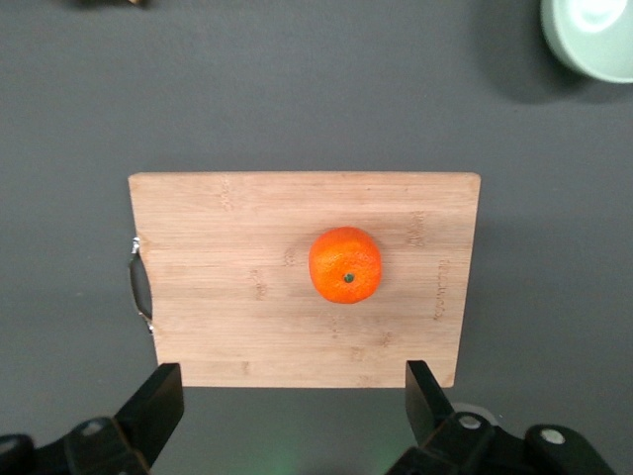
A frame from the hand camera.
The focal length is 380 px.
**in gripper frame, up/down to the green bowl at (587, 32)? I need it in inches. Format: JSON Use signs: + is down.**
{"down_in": -8.8}

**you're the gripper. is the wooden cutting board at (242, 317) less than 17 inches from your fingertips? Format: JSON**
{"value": true}

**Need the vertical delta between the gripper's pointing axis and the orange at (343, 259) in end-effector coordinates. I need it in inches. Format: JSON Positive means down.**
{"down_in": -1.3}

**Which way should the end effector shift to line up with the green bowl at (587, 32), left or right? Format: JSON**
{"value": "right"}

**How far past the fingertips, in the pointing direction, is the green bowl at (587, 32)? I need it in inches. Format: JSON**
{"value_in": 6.9}

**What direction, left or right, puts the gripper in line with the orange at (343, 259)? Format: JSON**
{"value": "right"}

